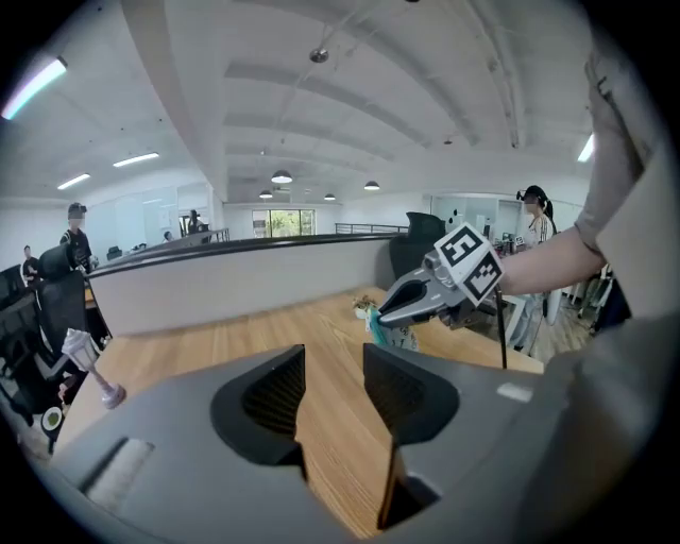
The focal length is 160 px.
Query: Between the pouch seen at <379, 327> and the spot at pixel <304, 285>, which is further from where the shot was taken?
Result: the spot at pixel <304, 285>
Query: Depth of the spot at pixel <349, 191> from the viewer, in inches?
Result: 252.7 in
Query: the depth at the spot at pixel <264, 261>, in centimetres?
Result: 56.4 cm
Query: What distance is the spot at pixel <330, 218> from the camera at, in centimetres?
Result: 656.6 cm
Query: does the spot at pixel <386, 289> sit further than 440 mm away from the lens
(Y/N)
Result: Y
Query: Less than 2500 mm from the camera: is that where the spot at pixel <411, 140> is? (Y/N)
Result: N
